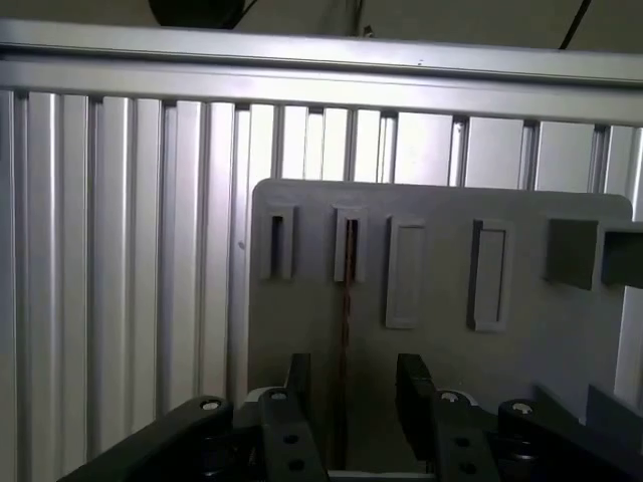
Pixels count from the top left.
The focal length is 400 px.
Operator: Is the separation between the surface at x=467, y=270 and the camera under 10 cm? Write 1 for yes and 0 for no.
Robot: 0
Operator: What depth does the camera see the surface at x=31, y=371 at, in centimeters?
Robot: 22.4 cm.
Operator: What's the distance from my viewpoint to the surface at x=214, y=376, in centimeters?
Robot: About 22.6 cm from the camera.
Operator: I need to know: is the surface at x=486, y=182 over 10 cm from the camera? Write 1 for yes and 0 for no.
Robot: 1
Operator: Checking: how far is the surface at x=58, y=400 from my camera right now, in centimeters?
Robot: Close to 22.5 cm.
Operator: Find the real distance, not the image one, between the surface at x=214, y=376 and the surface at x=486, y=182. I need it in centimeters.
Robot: My estimate is 18.7 cm.
